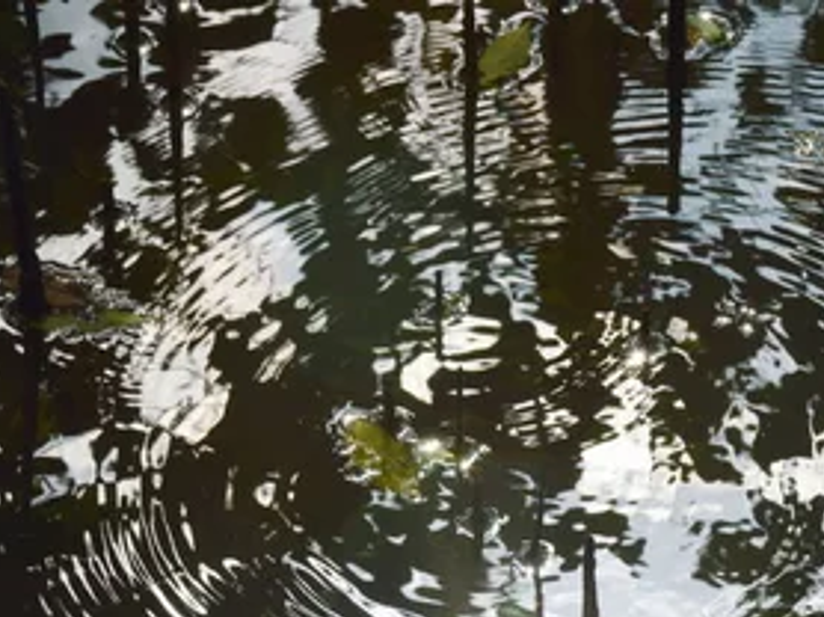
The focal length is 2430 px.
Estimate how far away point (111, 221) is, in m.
4.691
